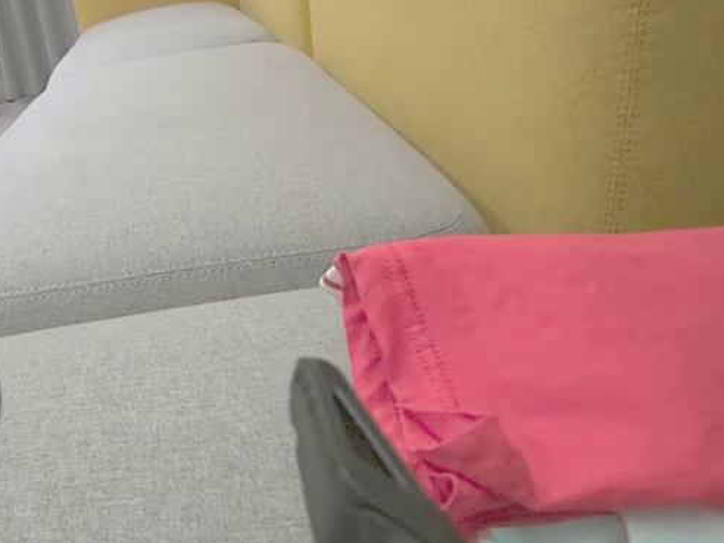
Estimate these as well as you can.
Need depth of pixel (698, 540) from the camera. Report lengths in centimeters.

19.1 cm

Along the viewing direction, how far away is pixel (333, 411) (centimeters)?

9.7 cm

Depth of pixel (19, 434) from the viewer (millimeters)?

283 mm

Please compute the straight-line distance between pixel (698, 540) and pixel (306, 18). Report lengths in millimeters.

1533 mm

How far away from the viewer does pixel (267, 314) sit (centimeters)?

40.6 cm

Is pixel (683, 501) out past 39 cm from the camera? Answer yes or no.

no

